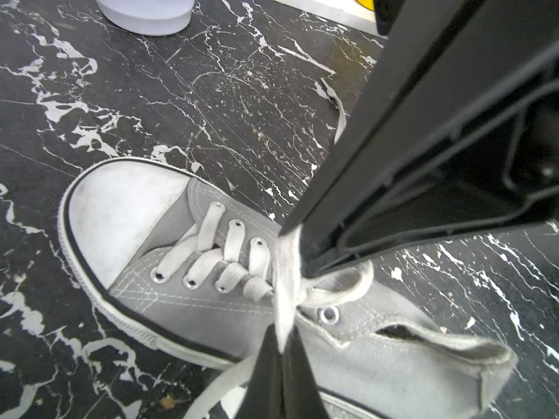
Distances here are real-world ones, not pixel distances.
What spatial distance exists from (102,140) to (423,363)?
0.26 m

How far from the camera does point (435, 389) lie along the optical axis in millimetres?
129

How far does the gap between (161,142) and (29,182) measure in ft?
0.28

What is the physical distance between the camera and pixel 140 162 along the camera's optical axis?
14.0 centimetres

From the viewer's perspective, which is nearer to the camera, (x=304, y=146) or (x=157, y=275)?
(x=157, y=275)

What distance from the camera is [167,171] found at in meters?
0.14

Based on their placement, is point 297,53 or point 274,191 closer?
point 274,191

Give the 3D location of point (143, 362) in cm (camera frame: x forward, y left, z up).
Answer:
(13.3, 7.6, -7.9)

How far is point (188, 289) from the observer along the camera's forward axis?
0.404 feet

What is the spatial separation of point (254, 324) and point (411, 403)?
3.73 inches

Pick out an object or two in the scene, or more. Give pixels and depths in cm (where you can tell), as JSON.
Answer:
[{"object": "white lace", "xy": [285, 283]}, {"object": "white toe cap", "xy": [118, 218], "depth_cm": 12.3}]

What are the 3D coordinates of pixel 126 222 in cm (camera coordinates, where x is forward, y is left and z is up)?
(12.2, 7.9, -0.6)

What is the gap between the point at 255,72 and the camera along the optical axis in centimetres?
25.9

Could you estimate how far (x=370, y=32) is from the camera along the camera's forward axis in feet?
1.19

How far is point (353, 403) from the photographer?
12.5 centimetres

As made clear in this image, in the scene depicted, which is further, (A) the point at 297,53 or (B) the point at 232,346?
(A) the point at 297,53

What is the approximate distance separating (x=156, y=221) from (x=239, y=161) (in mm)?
95

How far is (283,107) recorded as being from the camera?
24.7cm
